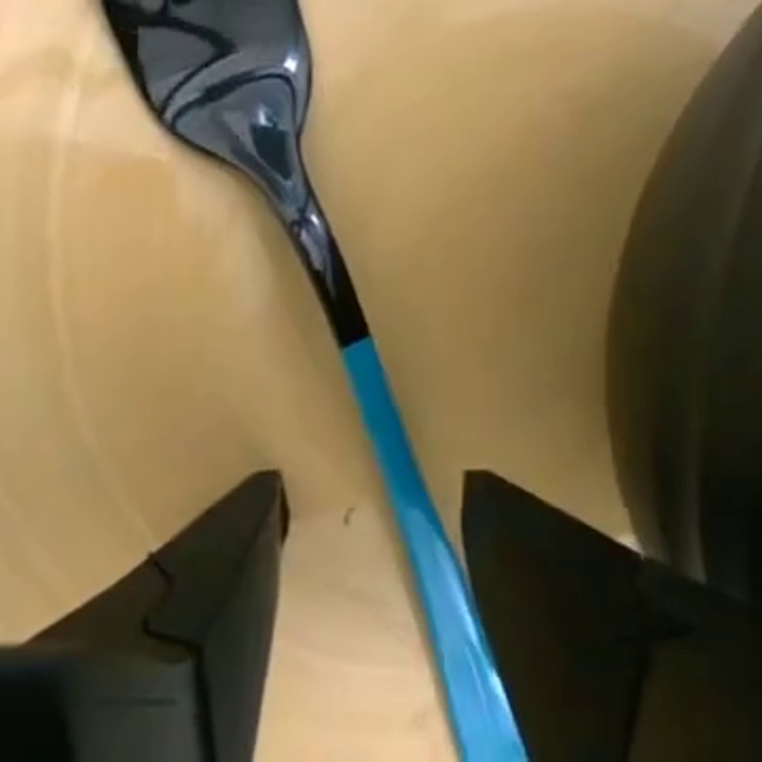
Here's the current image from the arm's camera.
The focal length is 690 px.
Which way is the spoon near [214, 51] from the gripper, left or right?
left
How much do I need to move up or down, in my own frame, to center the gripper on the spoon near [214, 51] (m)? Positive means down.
-0.066
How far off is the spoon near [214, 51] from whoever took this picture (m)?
0.088
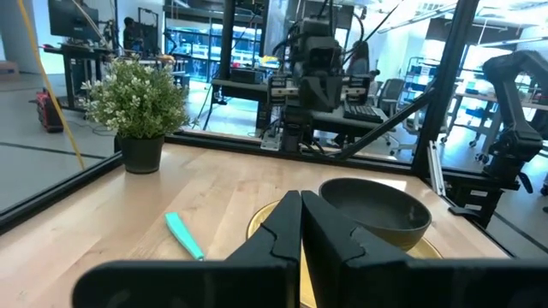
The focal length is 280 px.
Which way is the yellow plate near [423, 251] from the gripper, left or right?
right
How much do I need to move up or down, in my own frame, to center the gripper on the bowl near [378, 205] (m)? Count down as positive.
0.161
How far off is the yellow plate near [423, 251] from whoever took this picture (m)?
0.393
